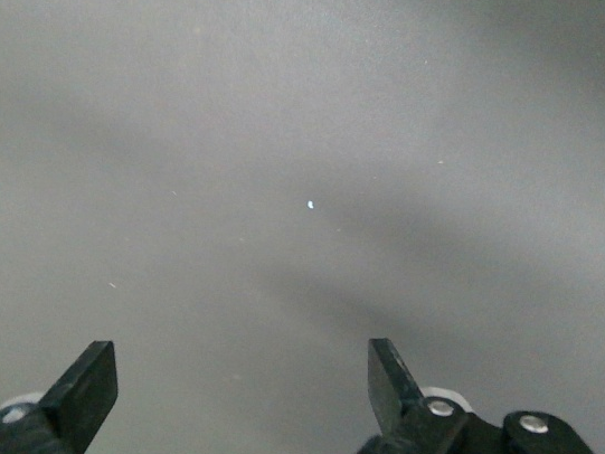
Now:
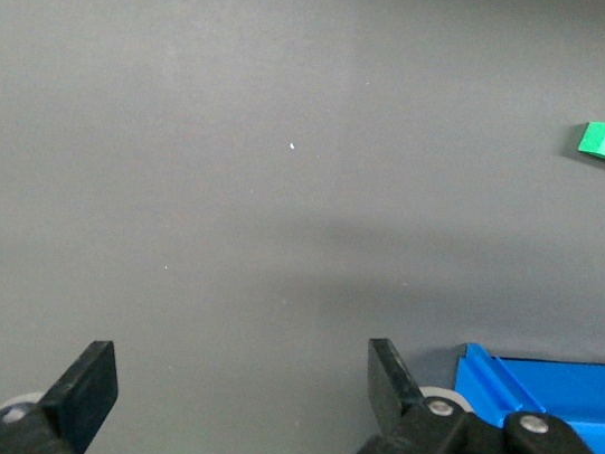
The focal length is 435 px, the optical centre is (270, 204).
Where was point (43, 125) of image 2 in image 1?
[12, 62]
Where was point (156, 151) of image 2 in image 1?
[136, 146]
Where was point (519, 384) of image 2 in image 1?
out of view
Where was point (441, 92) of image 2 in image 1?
[531, 214]
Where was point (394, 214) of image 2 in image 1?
[402, 335]
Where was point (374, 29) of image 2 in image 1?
[475, 97]
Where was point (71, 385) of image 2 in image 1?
on the gripper
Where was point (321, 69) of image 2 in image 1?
[382, 124]
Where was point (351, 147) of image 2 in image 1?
[382, 236]
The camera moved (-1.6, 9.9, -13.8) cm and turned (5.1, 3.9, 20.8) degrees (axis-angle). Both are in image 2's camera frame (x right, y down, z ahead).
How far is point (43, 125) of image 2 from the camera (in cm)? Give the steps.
Same point in image 1: (12, 62)
Lens distortion: small
Corrected for the turn = (12, 62) rotated by (-5.1, -3.9, -20.8) degrees = (-53, 206)
Shift in x = -53 − 43 = -96 px
Pixels from centre = -53 − 270 = -323 px
Depth = (focal length × move right − pixels from centre × move ahead) ÷ shift = (435 × (-1.6) − (-323) × (-13.8)) ÷ (-96) = (-696 − 4457.4) ÷ (-96) = -5153.4 ÷ (-96) = 53.7 cm
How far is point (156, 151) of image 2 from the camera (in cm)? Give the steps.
Same point in image 1: (136, 146)
Lens distortion: small
Corrected for the turn = (136, 146) rotated by (-5.1, -3.9, -20.8) degrees = (99, 241)
Shift in y = 241 − 151 = 90 px
Pixels from centre = 241 − 204 = 37 px
Depth = (focal length × move down − pixels from centre × move ahead) ÷ shift = (435 × 9.9 − 37 × (-13.8)) ÷ 90 = (4306.5 − (-510.6)) ÷ 90 = 4817.1 ÷ 90 = 53.5 cm
